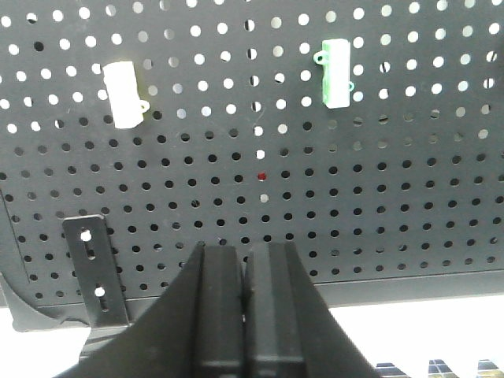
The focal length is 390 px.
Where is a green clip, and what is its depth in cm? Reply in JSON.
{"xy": [335, 72], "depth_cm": 22.5}
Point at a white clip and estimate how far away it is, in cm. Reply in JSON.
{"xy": [126, 94], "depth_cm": 23.2}
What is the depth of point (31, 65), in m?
0.241
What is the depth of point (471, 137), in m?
0.257
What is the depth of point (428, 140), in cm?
25.7
